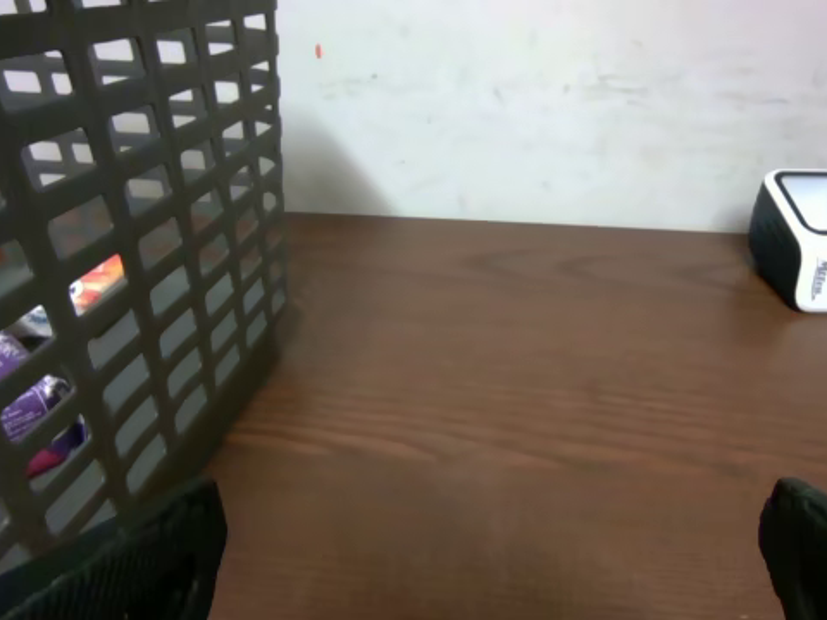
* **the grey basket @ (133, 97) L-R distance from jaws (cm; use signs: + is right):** -13
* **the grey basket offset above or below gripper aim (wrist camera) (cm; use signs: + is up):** +5
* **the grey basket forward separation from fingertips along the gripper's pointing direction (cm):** 14
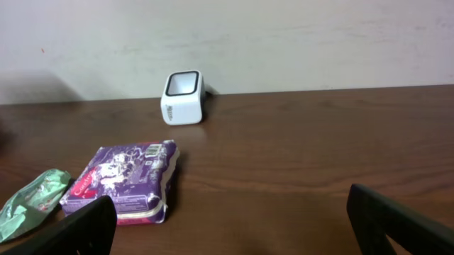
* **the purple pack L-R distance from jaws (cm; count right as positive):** -13
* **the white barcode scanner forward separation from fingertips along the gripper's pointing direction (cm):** 40
